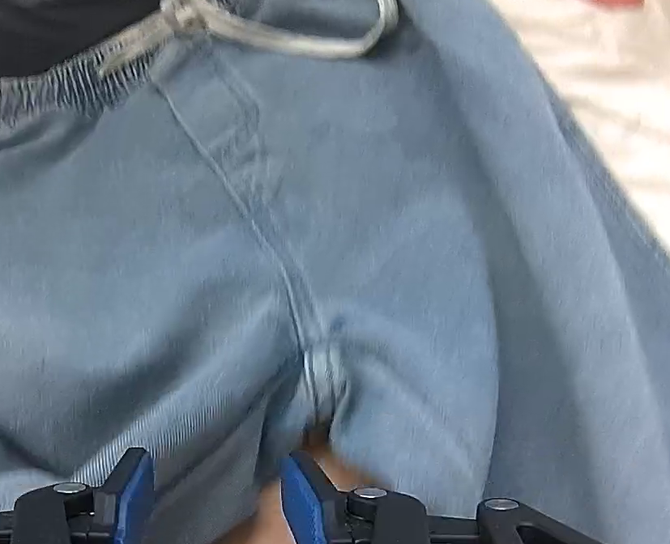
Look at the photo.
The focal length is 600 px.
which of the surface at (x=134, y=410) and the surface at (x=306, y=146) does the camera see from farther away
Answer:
The surface at (x=306, y=146).
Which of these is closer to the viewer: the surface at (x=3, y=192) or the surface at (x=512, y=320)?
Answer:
The surface at (x=512, y=320).
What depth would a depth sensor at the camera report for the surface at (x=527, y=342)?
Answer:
25.9 cm.
